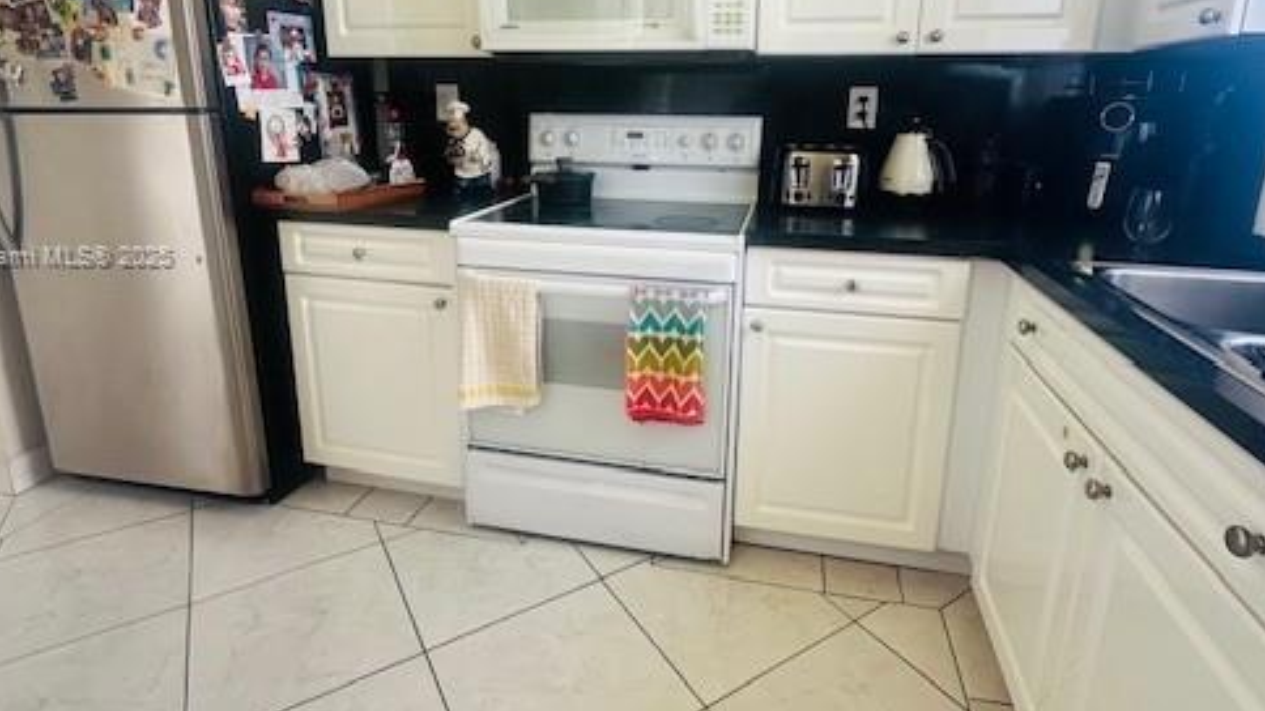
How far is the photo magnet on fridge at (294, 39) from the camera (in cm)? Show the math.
Opposite edges: (294, 13), (294, 61)
Real span ≈ 13.9 cm
Apparent span = 61 − 13 = 48 px
Focal length ≈ 670 px
Depth = focal length × real span / apparent span = 670 × 13.9 / 48 = 194.0 cm
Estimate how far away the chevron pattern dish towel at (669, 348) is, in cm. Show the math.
Opposite edges: (667, 289), (667, 425)
Real span ≈ 32.0 cm
Apparent span = 425 − 289 = 136 px
Depth = focal length × real span / apparent span = 670 × 32.0 / 136 = 157.6 cm
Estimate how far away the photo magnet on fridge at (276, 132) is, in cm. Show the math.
Opposite edges: (279, 107), (279, 164)
Real span ≈ 16.2 cm
Apparent span = 164 − 107 = 57 px
Depth = focal length × real span / apparent span = 670 × 16.2 / 57 = 190.4 cm
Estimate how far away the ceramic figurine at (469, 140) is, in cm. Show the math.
Opposite edges: (463, 101), (472, 192)
Real span ≈ 27.7 cm
Apparent span = √((472 − 463)² + (192 − 101)²) = 91 px
Depth = focal length × real span / apparent span = 670 × 27.7 / 91 = 203.9 cm
